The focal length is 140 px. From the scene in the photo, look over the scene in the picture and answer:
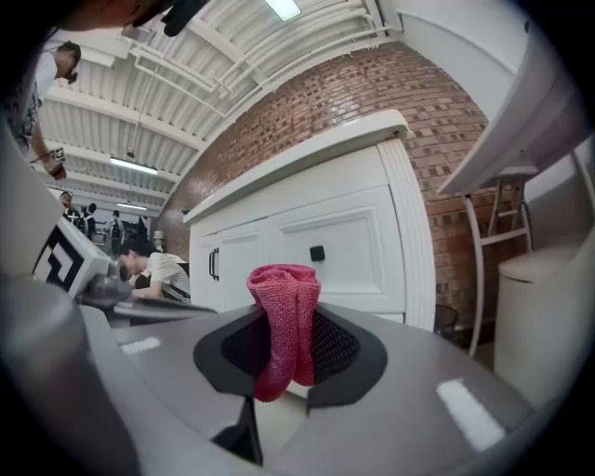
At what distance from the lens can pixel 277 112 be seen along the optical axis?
118.1 centimetres

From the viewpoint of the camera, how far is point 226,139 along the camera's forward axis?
179.8 cm

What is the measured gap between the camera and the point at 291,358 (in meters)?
0.08

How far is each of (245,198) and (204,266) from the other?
402 millimetres

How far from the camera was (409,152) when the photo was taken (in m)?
0.57

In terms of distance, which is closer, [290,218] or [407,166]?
[407,166]

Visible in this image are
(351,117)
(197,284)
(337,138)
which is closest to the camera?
(337,138)

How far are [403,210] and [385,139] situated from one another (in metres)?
0.15

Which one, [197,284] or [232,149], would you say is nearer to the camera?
[197,284]

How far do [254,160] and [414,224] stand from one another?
143.5cm

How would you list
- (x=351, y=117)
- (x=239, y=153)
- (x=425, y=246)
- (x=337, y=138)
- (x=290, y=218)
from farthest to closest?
(x=239, y=153), (x=351, y=117), (x=290, y=218), (x=337, y=138), (x=425, y=246)

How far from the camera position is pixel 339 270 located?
10.35 inches

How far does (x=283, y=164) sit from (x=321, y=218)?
16.4 centimetres

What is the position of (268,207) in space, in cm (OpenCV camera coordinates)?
(-8.2, -8.0, 38.6)

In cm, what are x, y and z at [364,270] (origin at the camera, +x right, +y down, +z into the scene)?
(12.3, 6.1, 23.7)

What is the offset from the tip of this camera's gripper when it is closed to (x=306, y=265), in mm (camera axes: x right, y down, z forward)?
(27, 11, 197)

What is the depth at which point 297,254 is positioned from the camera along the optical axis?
0.32 m

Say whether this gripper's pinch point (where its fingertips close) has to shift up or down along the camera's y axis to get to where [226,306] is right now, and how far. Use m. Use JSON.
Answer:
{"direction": "down", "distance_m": 0.210}

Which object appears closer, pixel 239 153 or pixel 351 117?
pixel 351 117

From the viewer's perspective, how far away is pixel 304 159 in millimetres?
299

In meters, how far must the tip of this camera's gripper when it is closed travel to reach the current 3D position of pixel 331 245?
0.19

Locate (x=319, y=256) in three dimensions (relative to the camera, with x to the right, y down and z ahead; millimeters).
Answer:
(43, 39, 271)

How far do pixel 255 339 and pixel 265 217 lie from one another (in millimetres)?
347

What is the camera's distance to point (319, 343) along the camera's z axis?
80mm

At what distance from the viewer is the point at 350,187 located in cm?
26.5

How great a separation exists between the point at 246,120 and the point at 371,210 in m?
2.16

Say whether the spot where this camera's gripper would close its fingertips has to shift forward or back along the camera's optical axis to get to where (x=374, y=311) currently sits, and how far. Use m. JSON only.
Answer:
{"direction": "forward", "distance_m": 0.109}
